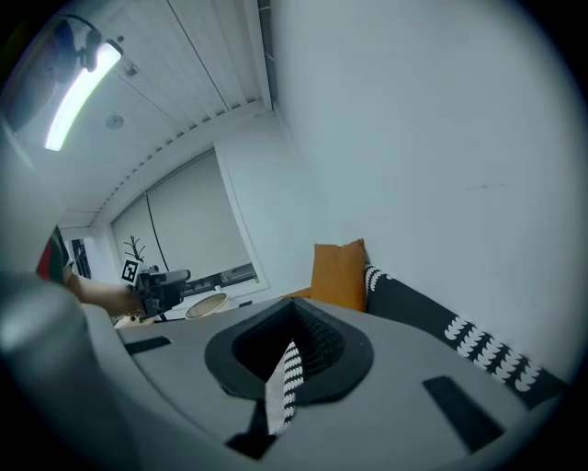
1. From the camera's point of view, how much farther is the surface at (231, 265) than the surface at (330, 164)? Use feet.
3.4 feet
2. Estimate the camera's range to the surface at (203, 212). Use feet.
5.8 feet
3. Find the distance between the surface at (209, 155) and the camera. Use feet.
5.5 feet
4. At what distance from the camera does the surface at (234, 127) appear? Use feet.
5.0 feet
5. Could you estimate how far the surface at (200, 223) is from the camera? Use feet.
5.9 feet
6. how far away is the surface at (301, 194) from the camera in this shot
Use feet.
5.4 feet
